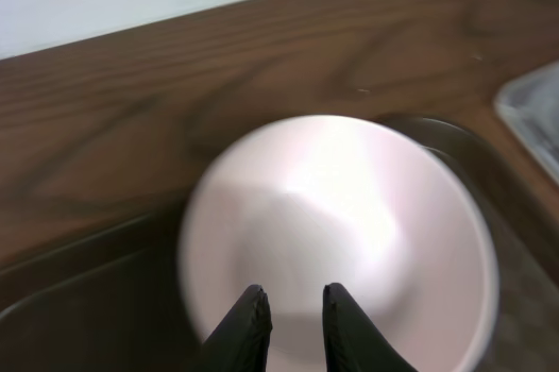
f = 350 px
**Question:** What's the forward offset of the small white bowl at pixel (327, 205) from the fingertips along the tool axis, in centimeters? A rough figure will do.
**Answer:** 8 centimeters.

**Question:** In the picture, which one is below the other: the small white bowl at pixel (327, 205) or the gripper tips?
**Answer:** The gripper tips.

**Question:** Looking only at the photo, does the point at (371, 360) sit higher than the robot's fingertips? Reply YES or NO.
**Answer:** NO.

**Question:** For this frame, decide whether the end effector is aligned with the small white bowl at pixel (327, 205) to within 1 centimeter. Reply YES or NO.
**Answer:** NO.

